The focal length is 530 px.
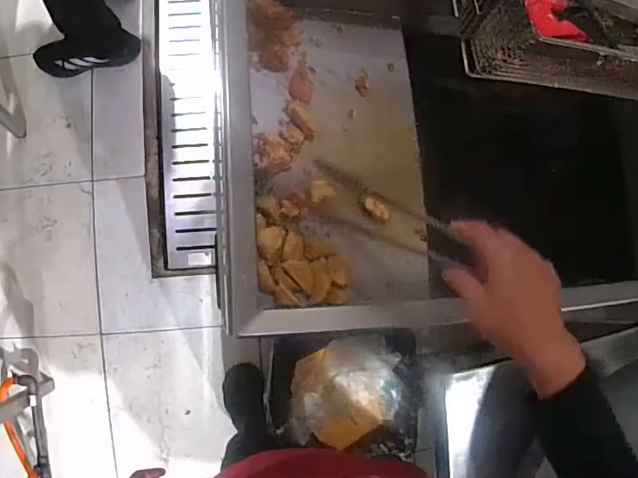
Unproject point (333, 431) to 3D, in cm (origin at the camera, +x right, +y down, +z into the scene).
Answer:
(3.4, 37.1, 98.4)

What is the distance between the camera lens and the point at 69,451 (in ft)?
3.925

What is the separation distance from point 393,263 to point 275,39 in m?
0.283

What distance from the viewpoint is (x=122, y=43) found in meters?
1.277

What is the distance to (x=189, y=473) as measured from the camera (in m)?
1.269

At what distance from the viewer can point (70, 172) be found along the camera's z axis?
128.7 centimetres

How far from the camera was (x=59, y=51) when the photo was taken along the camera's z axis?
1.204 metres

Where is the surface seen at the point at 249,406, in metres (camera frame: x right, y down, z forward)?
(-0.176, 0.437, 1.328)

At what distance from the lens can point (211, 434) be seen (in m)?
1.280

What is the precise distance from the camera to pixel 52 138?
129.9 cm

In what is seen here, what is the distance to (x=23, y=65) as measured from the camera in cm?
128.3

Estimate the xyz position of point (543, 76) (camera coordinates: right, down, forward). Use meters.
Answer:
(0.239, -0.168, 0.504)

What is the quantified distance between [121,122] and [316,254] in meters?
1.001

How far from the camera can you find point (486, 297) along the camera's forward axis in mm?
413
